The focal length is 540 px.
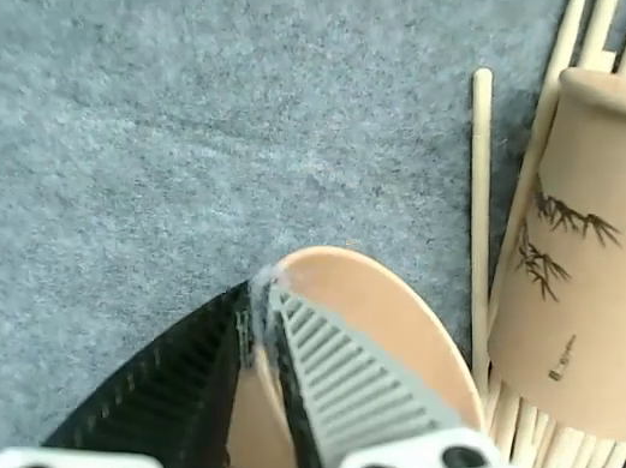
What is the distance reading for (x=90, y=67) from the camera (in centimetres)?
16.9

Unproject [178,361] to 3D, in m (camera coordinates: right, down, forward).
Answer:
(-0.026, 0.025, 0.105)

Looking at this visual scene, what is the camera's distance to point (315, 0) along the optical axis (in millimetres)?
163

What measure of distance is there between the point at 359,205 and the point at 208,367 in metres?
0.100

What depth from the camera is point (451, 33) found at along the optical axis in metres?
0.168

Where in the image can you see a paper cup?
(385,325)

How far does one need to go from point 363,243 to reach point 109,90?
3.96 inches

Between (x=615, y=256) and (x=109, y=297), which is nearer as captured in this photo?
(x=615, y=256)

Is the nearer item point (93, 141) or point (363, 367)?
point (363, 367)

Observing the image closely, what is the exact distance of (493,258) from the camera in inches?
7.85

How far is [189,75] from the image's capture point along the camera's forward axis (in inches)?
6.73

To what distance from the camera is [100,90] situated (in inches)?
6.78

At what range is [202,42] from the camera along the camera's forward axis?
0.548ft

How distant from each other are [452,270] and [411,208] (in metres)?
0.030

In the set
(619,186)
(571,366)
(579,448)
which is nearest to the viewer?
(619,186)

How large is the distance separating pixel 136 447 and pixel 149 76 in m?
0.124

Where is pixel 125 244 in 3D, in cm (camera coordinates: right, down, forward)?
(-6.8, 0.4, 19.4)

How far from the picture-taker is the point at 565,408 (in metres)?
0.155
